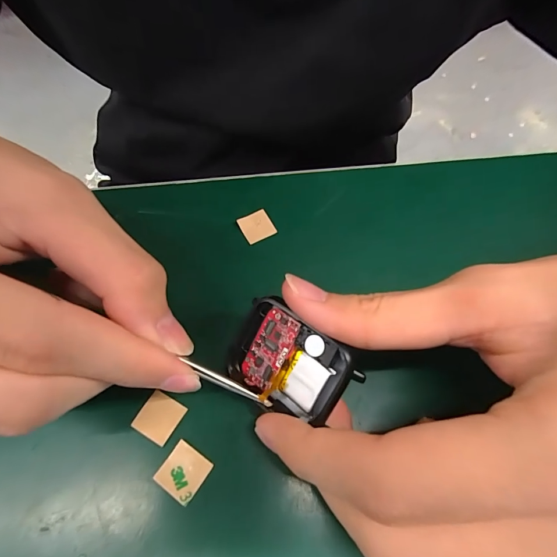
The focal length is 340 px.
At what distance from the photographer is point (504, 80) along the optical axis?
58.08 inches

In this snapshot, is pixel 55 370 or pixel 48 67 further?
pixel 48 67

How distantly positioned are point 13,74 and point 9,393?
0.648 m

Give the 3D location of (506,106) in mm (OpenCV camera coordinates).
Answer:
(929, -700, 1418)

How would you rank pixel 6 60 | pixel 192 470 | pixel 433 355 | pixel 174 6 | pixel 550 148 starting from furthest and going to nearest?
pixel 550 148
pixel 6 60
pixel 174 6
pixel 433 355
pixel 192 470

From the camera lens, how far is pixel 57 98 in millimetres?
575

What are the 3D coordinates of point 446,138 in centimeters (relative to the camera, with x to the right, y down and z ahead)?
(62.9, -52.6, 130.3)

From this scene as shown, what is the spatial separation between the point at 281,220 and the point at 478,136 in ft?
4.793

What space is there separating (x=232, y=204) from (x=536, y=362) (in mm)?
139

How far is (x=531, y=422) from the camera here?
6.9cm

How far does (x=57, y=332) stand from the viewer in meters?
0.088

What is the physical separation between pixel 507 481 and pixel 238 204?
14.9 centimetres

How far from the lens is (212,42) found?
272 mm

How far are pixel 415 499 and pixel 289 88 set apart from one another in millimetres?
287

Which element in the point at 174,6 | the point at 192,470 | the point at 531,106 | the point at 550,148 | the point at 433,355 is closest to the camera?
the point at 192,470

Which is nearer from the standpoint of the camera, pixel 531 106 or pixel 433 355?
pixel 433 355

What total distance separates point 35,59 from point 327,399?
702mm

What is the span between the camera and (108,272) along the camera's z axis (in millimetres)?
105

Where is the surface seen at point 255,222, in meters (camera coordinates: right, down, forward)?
(-0.012, -0.028, 0.173)

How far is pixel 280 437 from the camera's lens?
104mm

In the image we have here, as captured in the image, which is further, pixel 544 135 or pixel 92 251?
pixel 544 135

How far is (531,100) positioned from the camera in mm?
1439

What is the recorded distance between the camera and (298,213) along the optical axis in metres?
0.177
